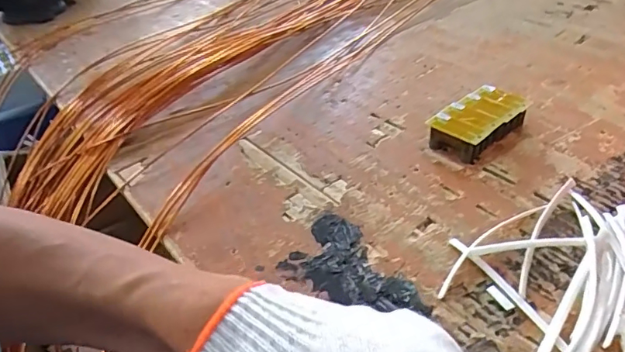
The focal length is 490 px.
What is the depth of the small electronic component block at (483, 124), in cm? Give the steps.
Edge pixels: (436, 150), (511, 93)
Actual size ≈ 11.9 cm
Size in the image = sqrt((511 - 436)^2 + (150 - 93)^2) = 94 px
Distance = focal length * actual size / size in the image = 490 * 11.9 / 94 = 62.0 cm
